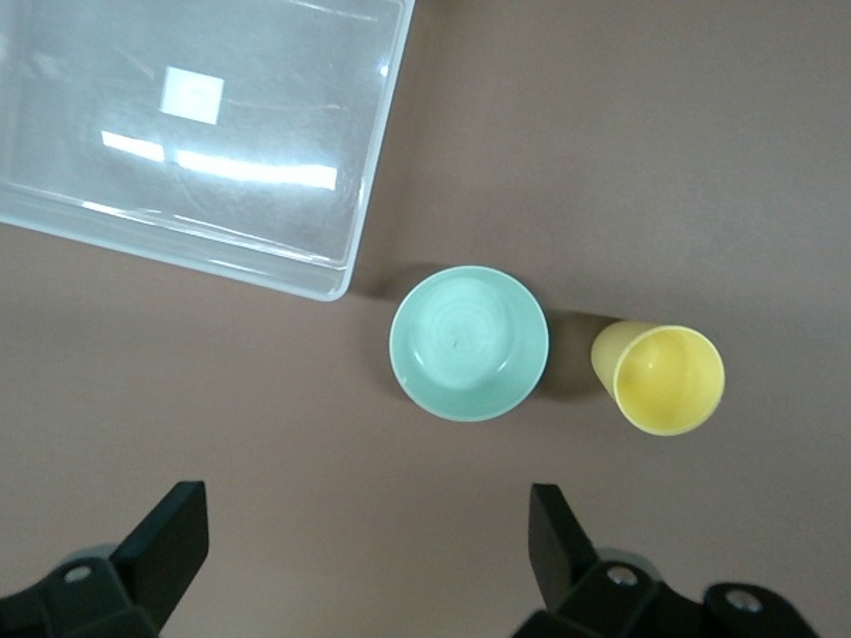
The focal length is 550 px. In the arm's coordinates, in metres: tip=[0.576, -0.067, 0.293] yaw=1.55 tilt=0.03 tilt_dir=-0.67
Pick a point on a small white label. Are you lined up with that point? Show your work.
Small white label: pixel (191, 96)
Where the gripper would land: (396, 347)
Error right in the picture ~ -0.158 m
Error up in the picture ~ 0.201 m
Picture right, in the arm's axes = (cos(yaw), sin(yaw)) = (cos(1.55), sin(1.55)) = (0.021, 1.000)
Picture up, in the arm's axes = (-sin(yaw), cos(yaw)) = (-1.000, 0.021)
Move = error right * picture right + error up * picture up = -0.158 * (0.021, 1.000) + 0.201 * (-1.000, 0.021) = (-0.204, -0.154) m
Target = tip + move = (0.576, -0.067) + (-0.204, -0.154) = (0.372, -0.221) m
Distance to move = sqrt((-0.204)**2 + (-0.154)**2) = 0.256 m
Lined up (within 0.02 m)? 0.256 >= 0.02, so no
